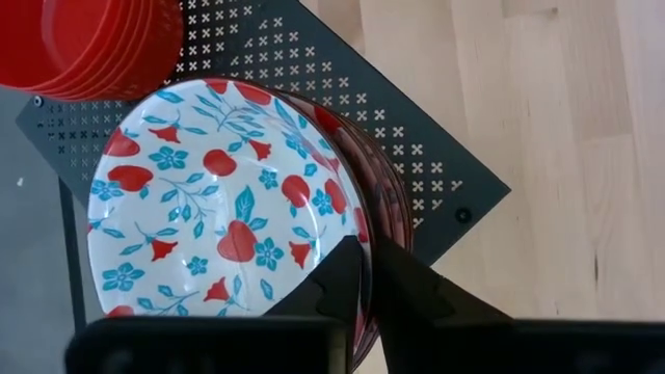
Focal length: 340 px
Seen from my wrist camera, is the plain red bowl at (31, 72) above or below my line, and how far in metres? Answer: 0.054 up
You're trying to reach the floral bowl at (224, 207). Move left or right? Answer: left
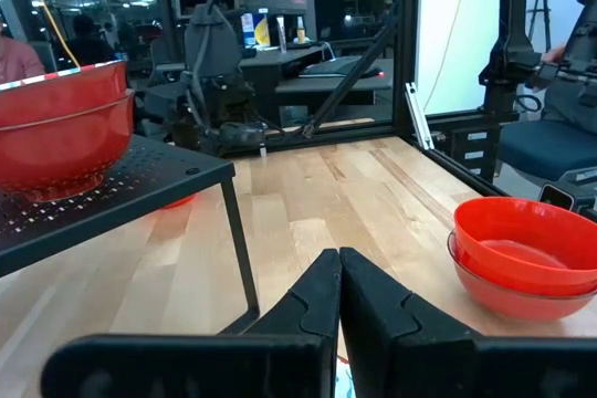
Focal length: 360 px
You're trying to reach the plain red bowl at (541, 250). Move left or right? Answer: right
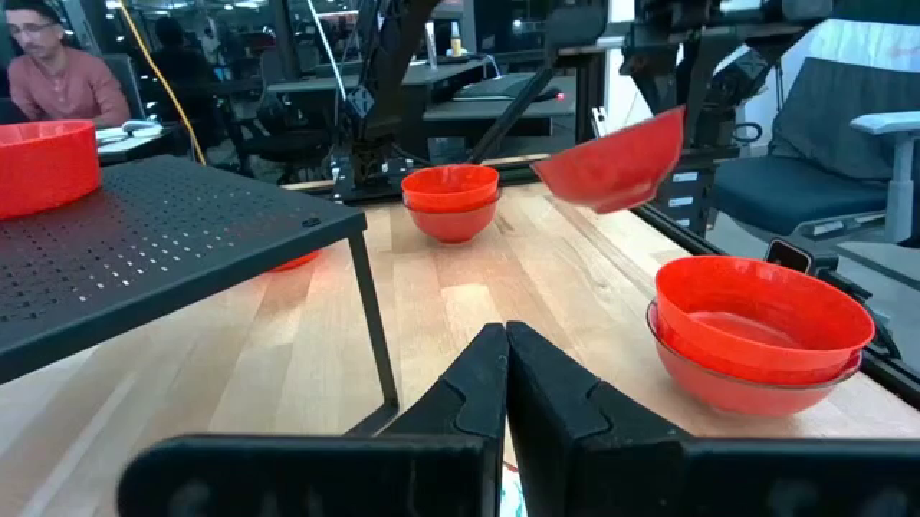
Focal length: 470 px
You're trying to reach the plain red mini bowl at (605, 174). Move left or right? Answer: right
